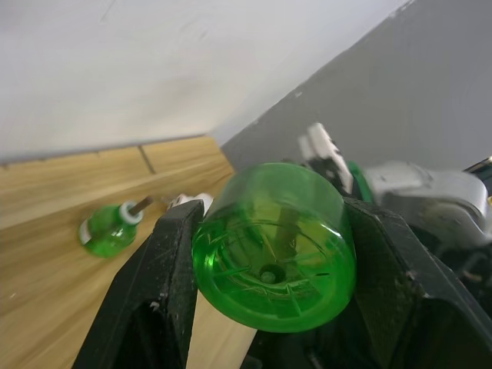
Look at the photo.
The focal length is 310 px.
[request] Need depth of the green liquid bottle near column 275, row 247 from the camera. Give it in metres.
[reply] ~0.077 m
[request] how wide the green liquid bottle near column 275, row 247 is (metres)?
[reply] ~0.041 m
